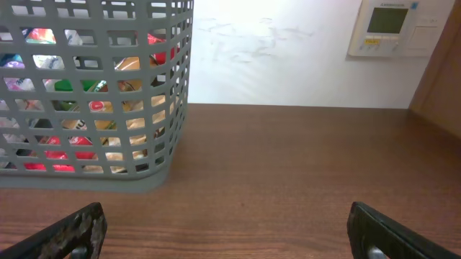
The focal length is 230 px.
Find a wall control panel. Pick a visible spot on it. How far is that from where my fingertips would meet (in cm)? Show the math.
Where the fingertips would meet: at (227, 214), depth ≈ 9.5 cm
Wall control panel: at (392, 28), depth ≈ 54.0 cm
Forward = object depth − fingertip depth = 54.0 − 9.5 = 44.5 cm
Right of the fingertips ≈ 38.5 cm
Down from the fingertips ≈ -27.0 cm
Total distance = √(forward² + right² + down²) = √(44.5² + 38.5² + (-27.0)²) = 64.7 cm
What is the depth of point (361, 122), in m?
0.561
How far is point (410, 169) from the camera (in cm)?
40.6
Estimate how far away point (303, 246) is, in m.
0.271
